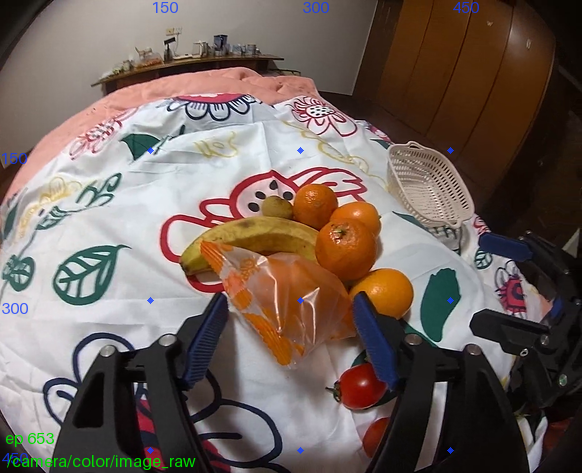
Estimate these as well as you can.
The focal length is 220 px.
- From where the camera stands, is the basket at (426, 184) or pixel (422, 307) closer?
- pixel (422, 307)
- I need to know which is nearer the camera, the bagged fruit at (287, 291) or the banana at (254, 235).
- the bagged fruit
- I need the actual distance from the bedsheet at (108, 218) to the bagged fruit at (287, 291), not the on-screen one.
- roughly 160 millimetres
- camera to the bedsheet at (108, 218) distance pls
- roughly 141 millimetres
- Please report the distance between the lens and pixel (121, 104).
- roughly 609 millimetres
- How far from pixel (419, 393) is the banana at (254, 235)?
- roughly 129 millimetres
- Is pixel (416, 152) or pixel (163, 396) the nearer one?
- pixel (163, 396)
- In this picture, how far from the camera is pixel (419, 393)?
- roughly 45 millimetres
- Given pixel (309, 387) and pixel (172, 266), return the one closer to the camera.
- pixel (309, 387)
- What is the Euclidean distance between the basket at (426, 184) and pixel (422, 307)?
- roughly 363 millimetres
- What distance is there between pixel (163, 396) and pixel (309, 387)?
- roughly 88 millimetres
